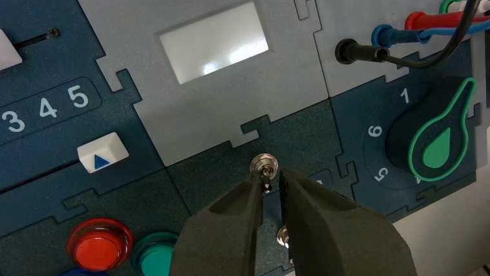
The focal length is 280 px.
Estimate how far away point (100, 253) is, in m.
0.15
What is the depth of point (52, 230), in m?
0.14
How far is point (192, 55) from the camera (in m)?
0.14
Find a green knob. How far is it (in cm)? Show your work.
Location: (437, 145)
Edges: (422, 180), (434, 88)
Span in the image = √((434 − 422)² + (180 − 88)²) = 93 px
Actual span ≈ 5.7 cm
Depth = focal length × actual span ÷ span in the image = 280 × 5.7 ÷ 93 = 17.2 cm
